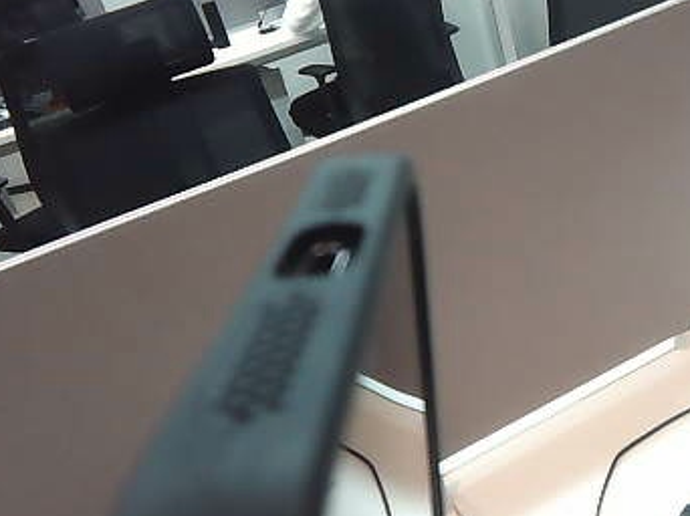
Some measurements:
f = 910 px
Find the distance between the surface at 674,410 and the camera.
That's 849 mm.
is the camera less than 1000 mm away from the surface at 628,478
(yes/no)
Yes
Quick one: depth of the surface at 99,43?
Around 2132 mm.
From the camera, how far is the surface at 660,208?
Maybe 874 mm.
Is the surface at 670,512 or the surface at 237,31 the nearer one?
Going with the surface at 670,512.
How far back from the lens is the surface at 208,164?
About 2226 mm from the camera.
